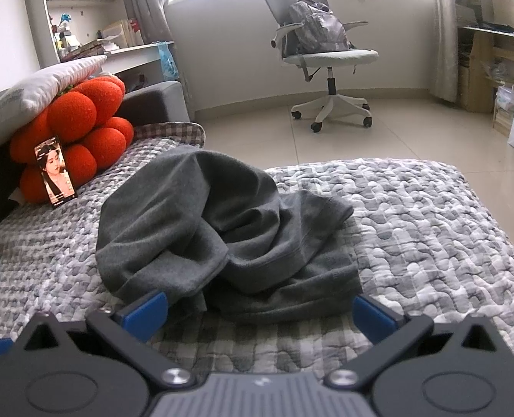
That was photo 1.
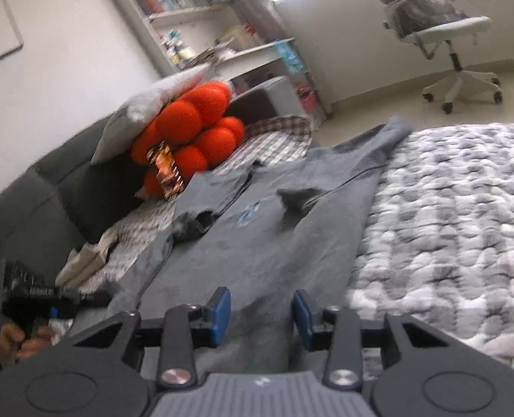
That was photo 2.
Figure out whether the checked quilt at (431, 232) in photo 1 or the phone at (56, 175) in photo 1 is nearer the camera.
The checked quilt
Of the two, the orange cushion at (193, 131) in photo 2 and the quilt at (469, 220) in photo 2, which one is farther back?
The orange cushion
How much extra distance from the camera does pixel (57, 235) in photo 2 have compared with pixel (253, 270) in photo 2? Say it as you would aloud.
Fifty-three centimetres
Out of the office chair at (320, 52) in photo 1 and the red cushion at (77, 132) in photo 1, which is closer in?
The red cushion
